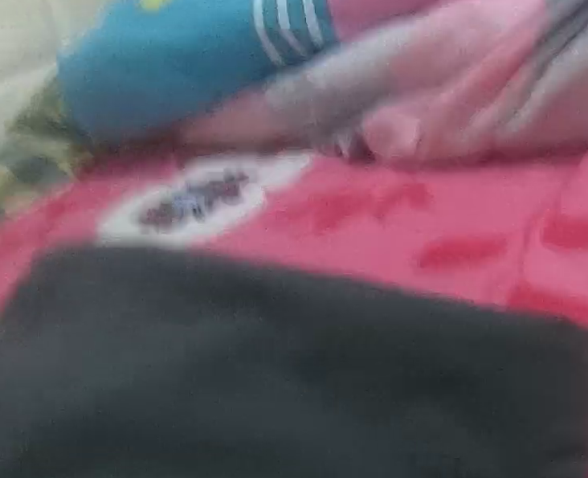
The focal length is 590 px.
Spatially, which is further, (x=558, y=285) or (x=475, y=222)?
(x=475, y=222)

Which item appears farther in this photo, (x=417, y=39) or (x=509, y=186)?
(x=417, y=39)

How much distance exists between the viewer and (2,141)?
37.96 inches

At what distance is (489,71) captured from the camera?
41.8 centimetres

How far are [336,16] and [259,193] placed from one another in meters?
0.18

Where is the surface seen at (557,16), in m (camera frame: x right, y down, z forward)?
(0.177, -0.168, 0.382)

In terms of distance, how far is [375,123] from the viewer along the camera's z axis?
0.51m

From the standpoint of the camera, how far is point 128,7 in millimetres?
691

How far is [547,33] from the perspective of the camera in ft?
1.27

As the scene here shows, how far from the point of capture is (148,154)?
0.85 metres

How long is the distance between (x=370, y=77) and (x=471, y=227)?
0.21 metres

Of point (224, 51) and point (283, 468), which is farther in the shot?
point (224, 51)

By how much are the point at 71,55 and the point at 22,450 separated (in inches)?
27.35

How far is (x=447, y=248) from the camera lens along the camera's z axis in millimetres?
332

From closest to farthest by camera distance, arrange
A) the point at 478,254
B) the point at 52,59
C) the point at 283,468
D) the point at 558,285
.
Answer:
1. the point at 283,468
2. the point at 558,285
3. the point at 478,254
4. the point at 52,59

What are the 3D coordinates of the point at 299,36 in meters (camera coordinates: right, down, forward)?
(-0.002, -0.192, 0.548)

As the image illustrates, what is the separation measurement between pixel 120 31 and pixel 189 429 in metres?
0.62

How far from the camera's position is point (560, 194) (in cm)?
36.3

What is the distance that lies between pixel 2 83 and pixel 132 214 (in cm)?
64.0

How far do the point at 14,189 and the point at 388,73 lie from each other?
605 mm

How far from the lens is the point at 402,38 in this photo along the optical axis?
0.49 metres

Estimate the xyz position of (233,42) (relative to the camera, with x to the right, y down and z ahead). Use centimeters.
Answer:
(-6.6, -19.7, 58.2)

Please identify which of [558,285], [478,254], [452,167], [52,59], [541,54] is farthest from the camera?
[52,59]
